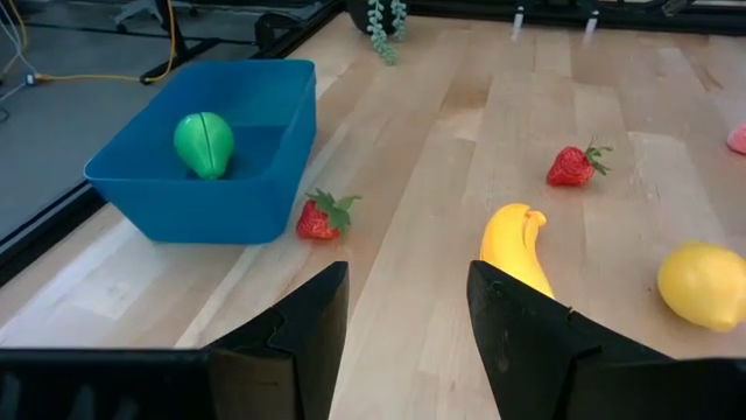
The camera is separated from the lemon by 20 centimetres.
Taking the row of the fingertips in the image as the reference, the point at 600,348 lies below it.
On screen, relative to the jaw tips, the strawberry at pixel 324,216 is higher.
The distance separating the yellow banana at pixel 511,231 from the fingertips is 15 centimetres.
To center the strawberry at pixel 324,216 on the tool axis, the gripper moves 5 centimetres to the left and 4 centimetres down.
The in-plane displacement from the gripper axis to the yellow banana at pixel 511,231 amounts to 7 centimetres to the right and 4 centimetres down.
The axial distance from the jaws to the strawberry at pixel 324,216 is 15 centimetres.
